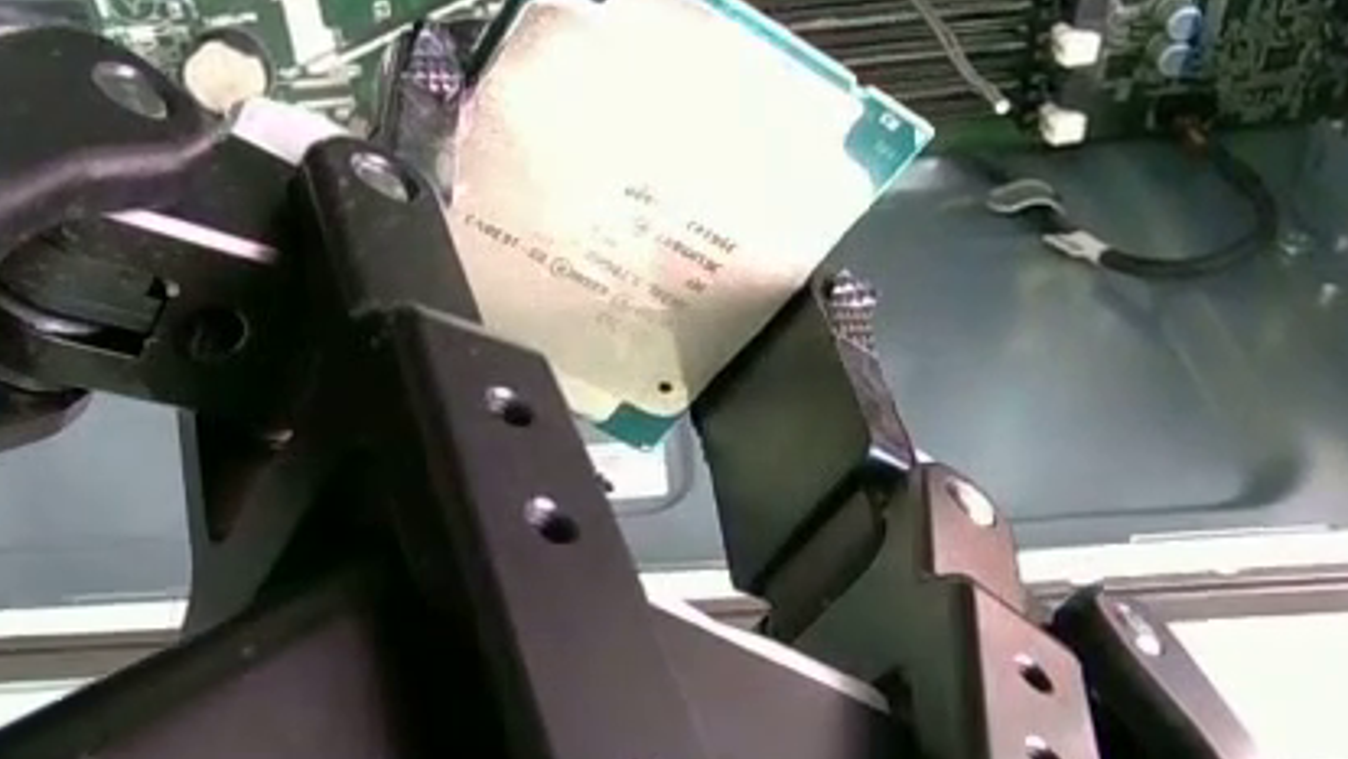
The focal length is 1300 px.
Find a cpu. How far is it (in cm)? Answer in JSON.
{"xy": [669, 177], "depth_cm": 14.2}
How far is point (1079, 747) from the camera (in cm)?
9.7
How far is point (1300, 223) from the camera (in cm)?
28.9
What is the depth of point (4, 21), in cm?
33.0
